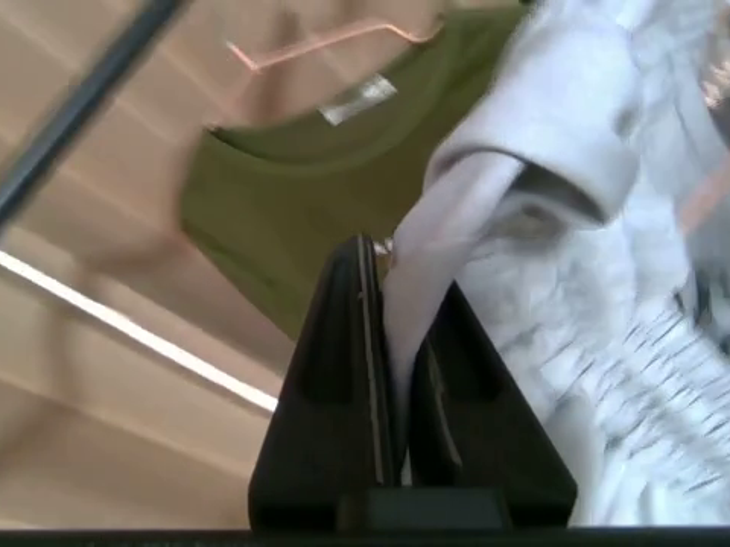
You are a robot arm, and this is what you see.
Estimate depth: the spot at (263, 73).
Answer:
Its depth is about 53.6 centimetres.
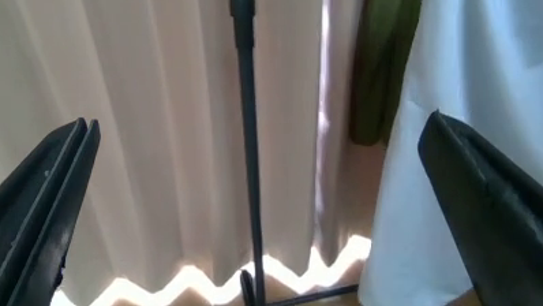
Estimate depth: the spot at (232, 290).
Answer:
Its depth is about 119.7 centimetres.
